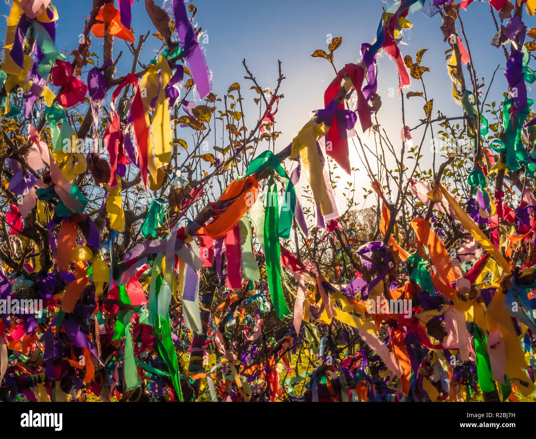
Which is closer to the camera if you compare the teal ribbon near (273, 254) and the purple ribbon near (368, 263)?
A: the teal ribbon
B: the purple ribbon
A: the teal ribbon

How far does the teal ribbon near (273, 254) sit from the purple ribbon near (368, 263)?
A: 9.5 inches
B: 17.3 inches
A: 9.5 inches

